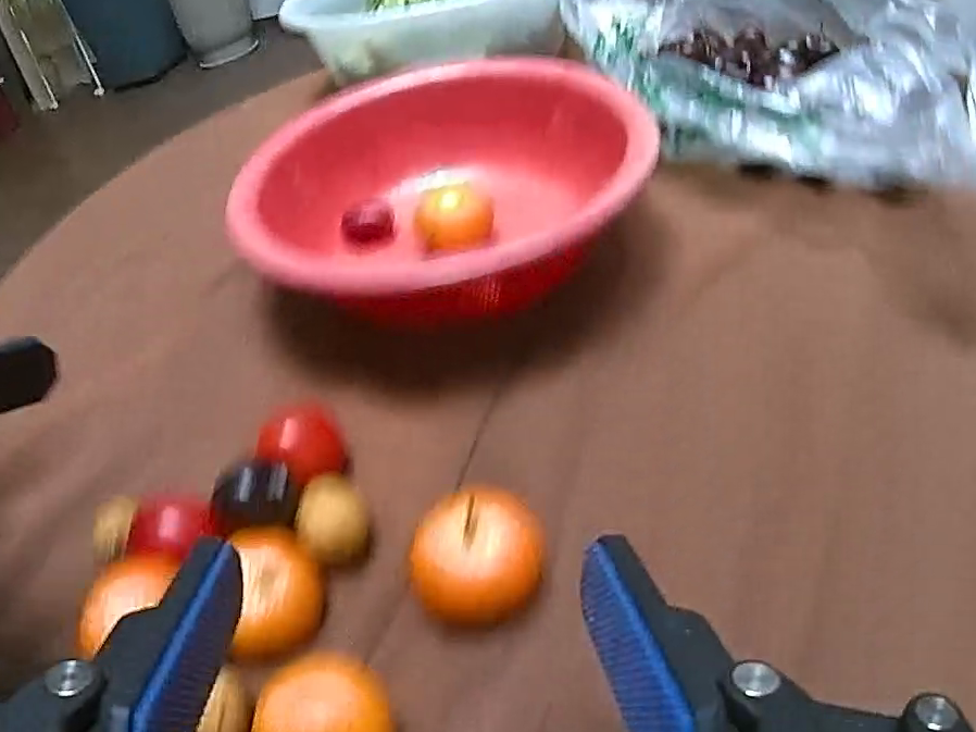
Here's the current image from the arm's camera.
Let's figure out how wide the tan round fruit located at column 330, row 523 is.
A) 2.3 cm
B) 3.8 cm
A
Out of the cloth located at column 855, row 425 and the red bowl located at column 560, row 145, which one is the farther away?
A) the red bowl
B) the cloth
A
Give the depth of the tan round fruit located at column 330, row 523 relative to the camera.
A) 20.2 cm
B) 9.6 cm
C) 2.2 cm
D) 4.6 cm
A
